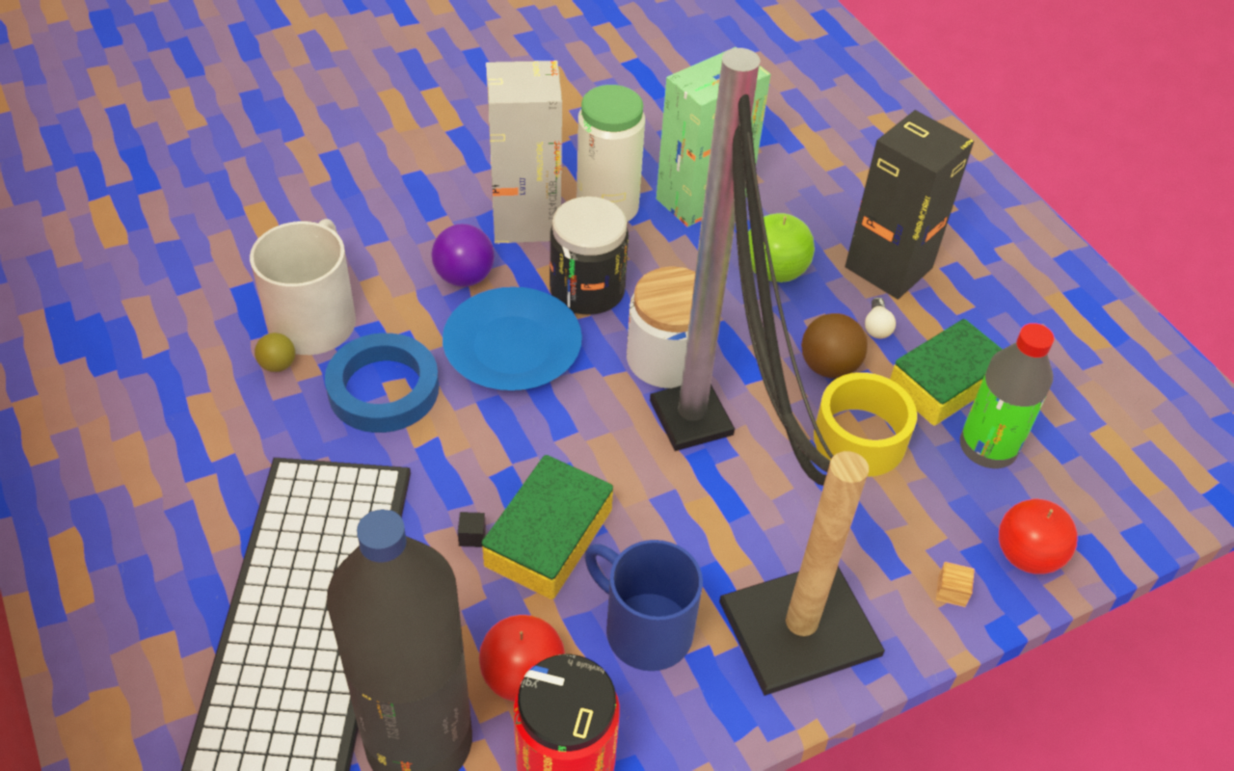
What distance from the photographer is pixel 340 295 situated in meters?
1.273

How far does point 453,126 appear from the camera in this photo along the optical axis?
1547 millimetres

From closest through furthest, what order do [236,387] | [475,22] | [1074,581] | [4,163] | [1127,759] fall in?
1. [1074,581]
2. [236,387]
3. [4,163]
4. [475,22]
5. [1127,759]

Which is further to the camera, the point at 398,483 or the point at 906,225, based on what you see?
the point at 906,225

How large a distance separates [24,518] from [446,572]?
1.707ft

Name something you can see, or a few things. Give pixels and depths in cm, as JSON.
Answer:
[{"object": "sponge", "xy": [548, 526], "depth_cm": 113.4}, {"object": "box", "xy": [524, 148], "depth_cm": 132.0}]

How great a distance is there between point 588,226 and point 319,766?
1.907 feet

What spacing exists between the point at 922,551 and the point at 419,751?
1.640ft

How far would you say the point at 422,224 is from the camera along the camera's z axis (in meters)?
1.435

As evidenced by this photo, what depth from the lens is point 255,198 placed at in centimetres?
145.1

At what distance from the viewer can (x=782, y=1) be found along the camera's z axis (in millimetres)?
1747

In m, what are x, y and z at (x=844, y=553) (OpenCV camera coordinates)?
(0.210, 0.155, 1.176)

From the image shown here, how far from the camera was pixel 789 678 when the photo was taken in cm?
107.6

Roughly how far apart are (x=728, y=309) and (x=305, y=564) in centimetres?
52.3

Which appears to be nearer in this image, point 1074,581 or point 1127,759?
point 1074,581

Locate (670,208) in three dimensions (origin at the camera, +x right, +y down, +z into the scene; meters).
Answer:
(0.061, -0.203, 1.461)

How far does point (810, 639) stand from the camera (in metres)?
1.101

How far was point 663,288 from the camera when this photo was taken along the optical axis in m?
1.248
